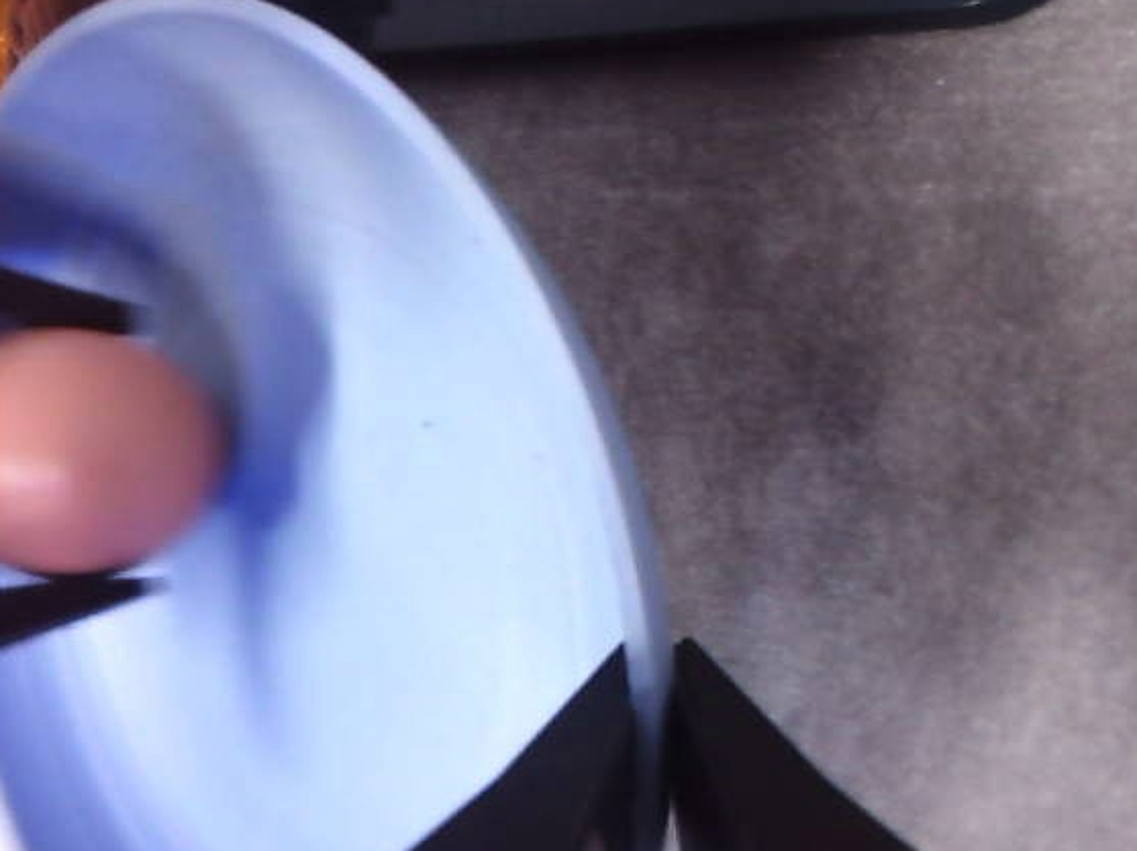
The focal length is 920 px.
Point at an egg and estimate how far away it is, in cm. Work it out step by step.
Location: (103, 439)
Edge pixels: (104, 333), (104, 568)
Span in the image = 568 - 333 = 235 px
Real span: about 4.1 cm
Depth = focal length * real span / span in the image = 920 * 4.1 / 235 = 16.1 cm
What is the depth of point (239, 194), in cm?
15.7
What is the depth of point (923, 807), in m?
0.171
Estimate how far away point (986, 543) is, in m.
0.165
